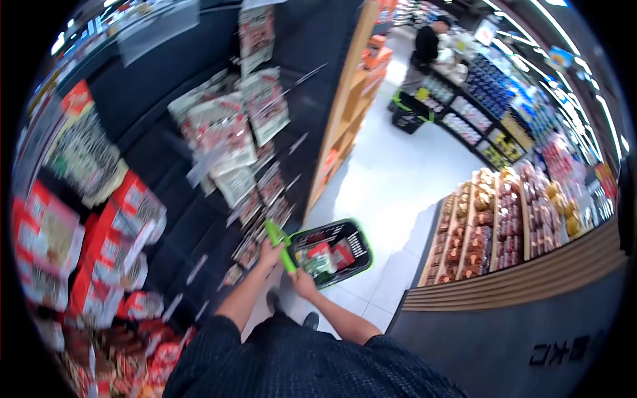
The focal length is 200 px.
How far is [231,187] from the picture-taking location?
2.635 feet

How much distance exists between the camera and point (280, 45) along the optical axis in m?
0.502

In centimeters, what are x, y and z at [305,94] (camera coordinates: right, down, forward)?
(-5.8, -36.5, 61.5)

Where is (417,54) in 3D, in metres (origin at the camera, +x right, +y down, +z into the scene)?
(1.238, -1.939, 1.926)

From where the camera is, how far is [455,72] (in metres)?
2.030

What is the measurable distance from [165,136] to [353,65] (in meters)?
0.614

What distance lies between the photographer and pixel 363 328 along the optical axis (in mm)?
415

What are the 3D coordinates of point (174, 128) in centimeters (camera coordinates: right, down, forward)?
(-46.8, -23.4, 48.5)

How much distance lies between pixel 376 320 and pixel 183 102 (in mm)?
1844

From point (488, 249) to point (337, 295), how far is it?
3.941ft

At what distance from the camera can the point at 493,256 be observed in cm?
86.6

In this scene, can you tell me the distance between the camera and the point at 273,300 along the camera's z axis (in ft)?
4.523

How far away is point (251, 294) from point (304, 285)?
0.173 meters

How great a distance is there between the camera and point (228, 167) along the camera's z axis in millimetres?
602

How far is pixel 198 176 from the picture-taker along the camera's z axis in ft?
1.047

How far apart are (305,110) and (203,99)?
0.358 m

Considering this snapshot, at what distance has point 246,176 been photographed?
2.771 ft
